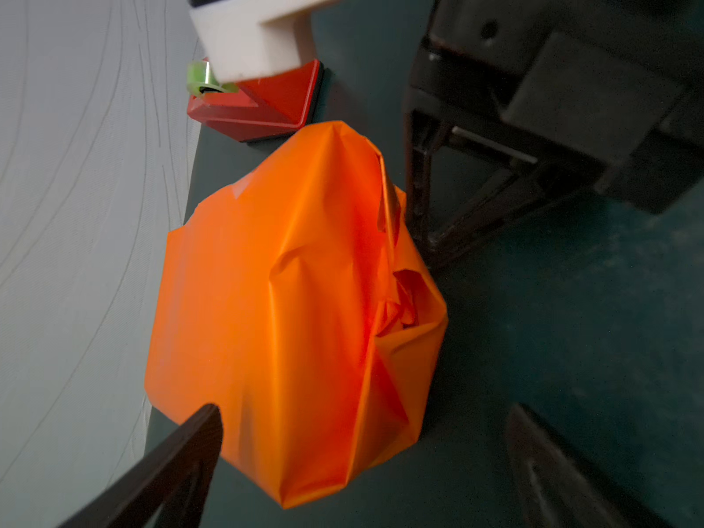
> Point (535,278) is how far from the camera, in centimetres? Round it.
around 13 centimetres
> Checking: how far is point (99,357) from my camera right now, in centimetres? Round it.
around 44 centimetres
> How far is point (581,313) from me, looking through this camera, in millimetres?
around 113 millimetres
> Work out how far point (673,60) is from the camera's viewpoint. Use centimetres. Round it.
around 5 centimetres
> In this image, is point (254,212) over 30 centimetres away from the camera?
no
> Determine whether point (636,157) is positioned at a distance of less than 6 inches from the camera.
yes
